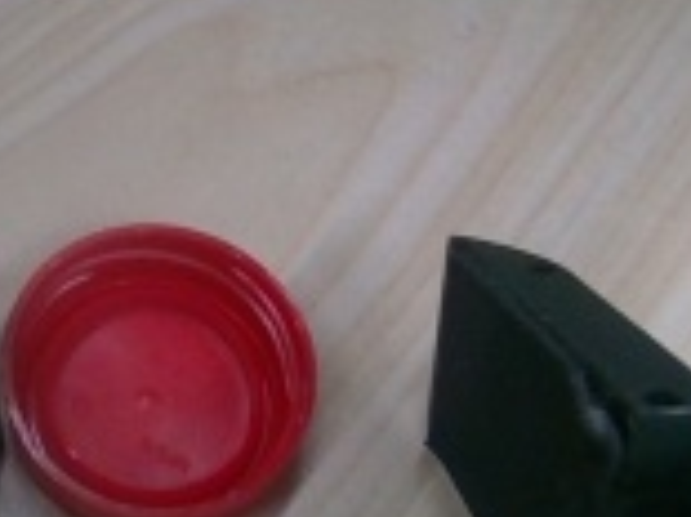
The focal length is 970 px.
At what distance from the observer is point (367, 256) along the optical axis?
12.7 cm

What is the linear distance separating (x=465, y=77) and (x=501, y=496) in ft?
0.24

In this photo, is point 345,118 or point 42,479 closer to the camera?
point 42,479

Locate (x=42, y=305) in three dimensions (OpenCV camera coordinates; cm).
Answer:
(-3.4, 0.5, 10.5)

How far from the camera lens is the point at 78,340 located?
0.11 m

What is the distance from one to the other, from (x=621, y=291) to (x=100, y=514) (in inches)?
2.91

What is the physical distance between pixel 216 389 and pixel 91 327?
0.02m

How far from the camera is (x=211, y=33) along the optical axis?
138 mm

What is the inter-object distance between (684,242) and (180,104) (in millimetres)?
70

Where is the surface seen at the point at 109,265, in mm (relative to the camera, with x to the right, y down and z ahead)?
(-27, 1, 108)

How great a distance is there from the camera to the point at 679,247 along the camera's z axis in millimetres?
142

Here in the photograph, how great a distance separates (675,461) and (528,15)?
0.316 feet

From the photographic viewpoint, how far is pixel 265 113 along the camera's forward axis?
0.13 meters

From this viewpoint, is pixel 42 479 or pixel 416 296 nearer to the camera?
pixel 42 479

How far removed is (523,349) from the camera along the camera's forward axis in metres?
0.09

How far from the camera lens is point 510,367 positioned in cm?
8.7

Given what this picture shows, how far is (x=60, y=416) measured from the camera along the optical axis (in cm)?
10.3

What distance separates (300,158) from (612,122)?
0.05 metres

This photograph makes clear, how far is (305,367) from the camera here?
0.358 ft

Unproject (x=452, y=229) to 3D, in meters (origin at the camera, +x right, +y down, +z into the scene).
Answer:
(0.013, -0.004, 0.133)
